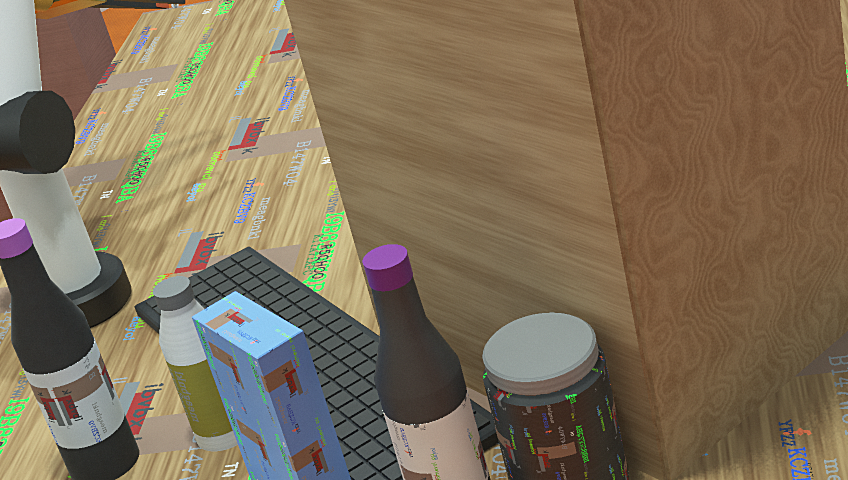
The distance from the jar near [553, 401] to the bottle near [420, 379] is 4 inches.
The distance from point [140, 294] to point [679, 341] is 25 inches.
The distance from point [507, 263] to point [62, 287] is 21 inches.
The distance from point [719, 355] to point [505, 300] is 6 inches.
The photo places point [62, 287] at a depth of 57 inches.
